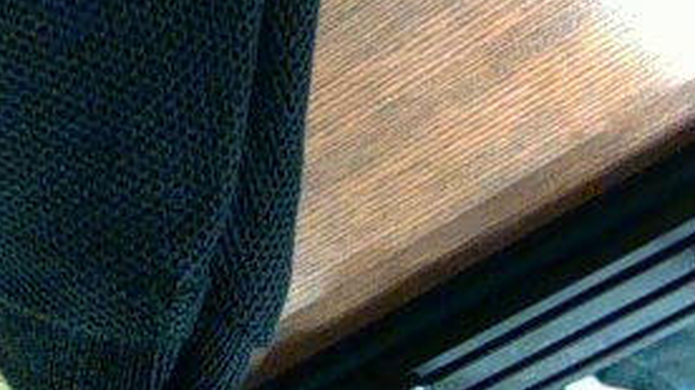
camera-to-spot at pixel x=303, y=318 distance: 23.2cm.
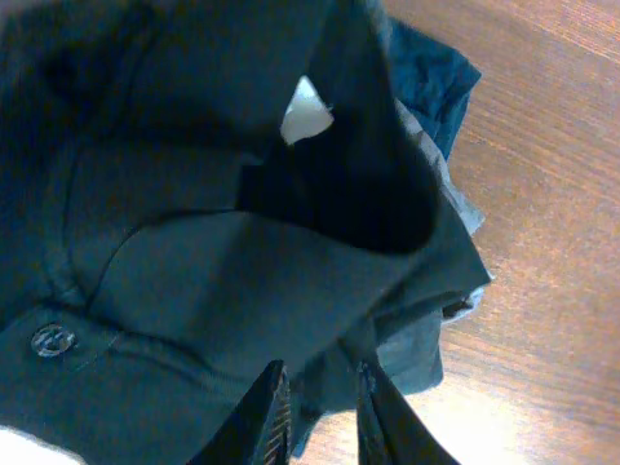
camera-to-spot at pixel x=503, y=70 distance: 31.8cm.
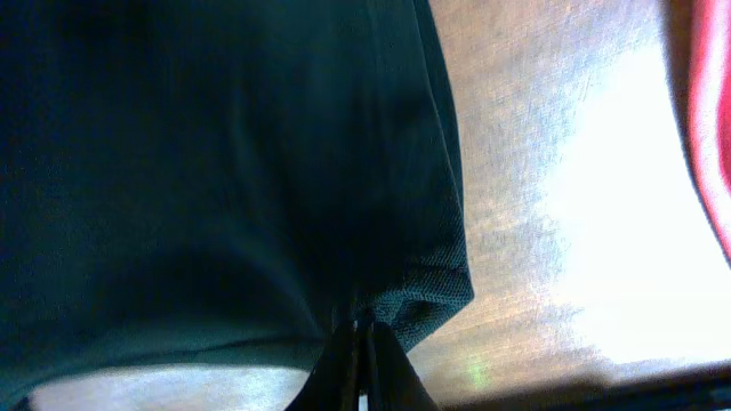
camera-to-spot at pixel x=576, y=155 distance: 18.2cm.
